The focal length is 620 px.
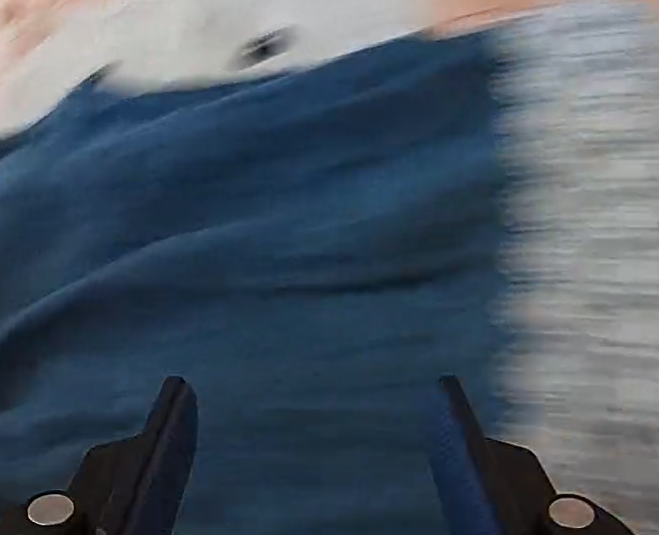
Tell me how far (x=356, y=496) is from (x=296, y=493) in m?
0.017

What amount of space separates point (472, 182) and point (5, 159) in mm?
235

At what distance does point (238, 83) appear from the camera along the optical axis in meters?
0.275

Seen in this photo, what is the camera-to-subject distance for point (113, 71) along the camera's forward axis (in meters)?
0.347

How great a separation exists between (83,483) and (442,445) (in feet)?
0.202

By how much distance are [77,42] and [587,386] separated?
0.389 meters

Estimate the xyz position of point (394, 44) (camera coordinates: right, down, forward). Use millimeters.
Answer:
(28, -95, 249)

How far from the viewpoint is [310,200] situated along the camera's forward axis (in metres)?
0.216

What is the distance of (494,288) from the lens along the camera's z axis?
174mm

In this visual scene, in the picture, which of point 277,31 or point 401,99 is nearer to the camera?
point 401,99

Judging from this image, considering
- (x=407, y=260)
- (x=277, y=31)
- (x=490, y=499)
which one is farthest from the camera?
(x=277, y=31)

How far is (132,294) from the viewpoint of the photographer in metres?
0.214

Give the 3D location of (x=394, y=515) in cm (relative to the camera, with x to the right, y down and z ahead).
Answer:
(1.7, 6.4, 14.9)

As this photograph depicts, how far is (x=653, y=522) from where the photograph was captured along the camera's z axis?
129 millimetres

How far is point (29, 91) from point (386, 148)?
0.274 meters

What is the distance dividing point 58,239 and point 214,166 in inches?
2.93

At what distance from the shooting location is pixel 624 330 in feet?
0.526

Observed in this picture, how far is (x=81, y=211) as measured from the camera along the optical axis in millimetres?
250

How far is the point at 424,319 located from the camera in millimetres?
176

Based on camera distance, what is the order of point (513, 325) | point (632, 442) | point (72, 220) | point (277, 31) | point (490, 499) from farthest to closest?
point (277, 31)
point (72, 220)
point (513, 325)
point (632, 442)
point (490, 499)

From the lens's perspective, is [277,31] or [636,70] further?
[277,31]

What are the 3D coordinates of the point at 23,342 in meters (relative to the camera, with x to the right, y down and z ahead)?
(-0.117, 0.030, 0.214)

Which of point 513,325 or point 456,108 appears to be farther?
point 456,108
